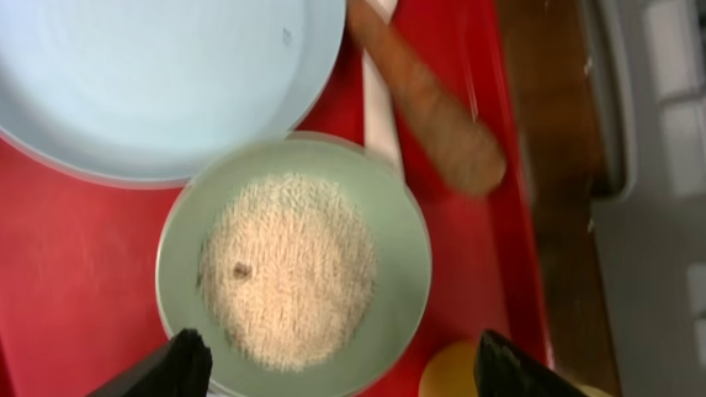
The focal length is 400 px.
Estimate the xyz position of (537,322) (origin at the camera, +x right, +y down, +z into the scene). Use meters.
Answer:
(0.109, 0.073, 0.236)

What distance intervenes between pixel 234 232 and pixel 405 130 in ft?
0.360

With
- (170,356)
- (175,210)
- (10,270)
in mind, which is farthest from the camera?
(10,270)

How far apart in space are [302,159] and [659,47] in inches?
7.34

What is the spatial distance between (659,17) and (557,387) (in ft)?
0.709

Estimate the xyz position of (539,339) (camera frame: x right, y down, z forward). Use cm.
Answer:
(11.0, 8.4, 23.7)

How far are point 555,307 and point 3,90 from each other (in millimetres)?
323

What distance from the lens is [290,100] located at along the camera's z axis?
203mm

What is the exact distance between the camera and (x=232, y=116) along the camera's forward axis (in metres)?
0.206

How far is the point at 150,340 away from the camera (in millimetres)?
201

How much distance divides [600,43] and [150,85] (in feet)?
0.847

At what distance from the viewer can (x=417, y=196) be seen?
0.759 ft

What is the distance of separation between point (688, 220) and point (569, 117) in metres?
0.087

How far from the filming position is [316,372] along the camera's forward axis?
0.190 m

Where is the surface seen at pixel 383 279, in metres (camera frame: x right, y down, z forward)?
(0.016, 0.042, 0.207)

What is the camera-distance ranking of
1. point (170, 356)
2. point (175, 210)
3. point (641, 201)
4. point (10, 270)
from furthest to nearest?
1. point (641, 201)
2. point (10, 270)
3. point (175, 210)
4. point (170, 356)

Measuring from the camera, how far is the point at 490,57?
227 millimetres

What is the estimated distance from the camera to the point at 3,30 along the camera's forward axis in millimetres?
183

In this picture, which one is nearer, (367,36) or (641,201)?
(367,36)

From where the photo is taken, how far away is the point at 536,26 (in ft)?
0.823

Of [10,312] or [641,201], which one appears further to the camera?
[641,201]

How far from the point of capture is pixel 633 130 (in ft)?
0.729

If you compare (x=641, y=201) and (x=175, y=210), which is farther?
(x=641, y=201)
